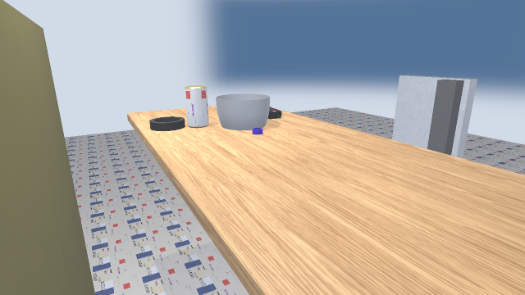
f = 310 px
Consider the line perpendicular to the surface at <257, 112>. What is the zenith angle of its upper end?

84 degrees

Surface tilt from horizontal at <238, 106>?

88 degrees

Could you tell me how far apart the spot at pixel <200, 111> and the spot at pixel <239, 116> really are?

13 cm

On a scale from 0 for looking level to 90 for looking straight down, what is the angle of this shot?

16 degrees

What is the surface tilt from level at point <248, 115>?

83 degrees

